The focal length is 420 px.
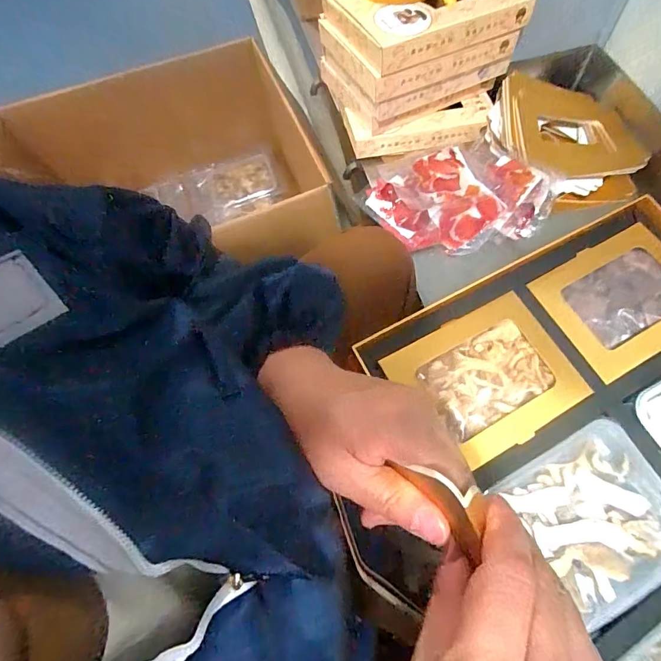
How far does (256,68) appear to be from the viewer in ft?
2.847

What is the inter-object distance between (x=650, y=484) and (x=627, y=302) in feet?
0.625

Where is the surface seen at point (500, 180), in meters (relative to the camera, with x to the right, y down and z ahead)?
(0.267, -0.235, 0.616)

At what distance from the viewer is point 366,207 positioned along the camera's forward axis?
64.9cm

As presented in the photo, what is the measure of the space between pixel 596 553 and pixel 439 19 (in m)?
0.629

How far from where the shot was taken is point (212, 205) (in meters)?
1.031

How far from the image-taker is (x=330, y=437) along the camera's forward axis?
225mm

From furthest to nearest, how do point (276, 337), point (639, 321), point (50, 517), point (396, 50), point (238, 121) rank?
point (238, 121) > point (396, 50) > point (639, 321) > point (276, 337) > point (50, 517)

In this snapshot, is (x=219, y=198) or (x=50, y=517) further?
(x=219, y=198)

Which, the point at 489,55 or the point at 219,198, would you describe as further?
the point at 219,198

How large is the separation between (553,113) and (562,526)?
66.3 centimetres

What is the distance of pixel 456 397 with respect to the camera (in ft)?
1.351

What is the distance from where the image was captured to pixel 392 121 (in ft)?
2.079

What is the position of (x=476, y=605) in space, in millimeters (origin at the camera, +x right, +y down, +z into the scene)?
(56, 104, 166)

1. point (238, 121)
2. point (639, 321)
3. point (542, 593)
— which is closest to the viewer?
point (542, 593)

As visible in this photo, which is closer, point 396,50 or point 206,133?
point 396,50

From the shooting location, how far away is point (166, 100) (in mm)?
1006

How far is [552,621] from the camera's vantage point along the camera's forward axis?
16.6 cm

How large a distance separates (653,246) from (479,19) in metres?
0.373

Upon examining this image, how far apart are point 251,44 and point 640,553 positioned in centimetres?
98.3

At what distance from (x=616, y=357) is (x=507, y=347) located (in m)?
0.112

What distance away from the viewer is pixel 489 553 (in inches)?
6.94

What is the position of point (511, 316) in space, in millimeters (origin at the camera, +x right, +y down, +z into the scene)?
(197, -16, 439)
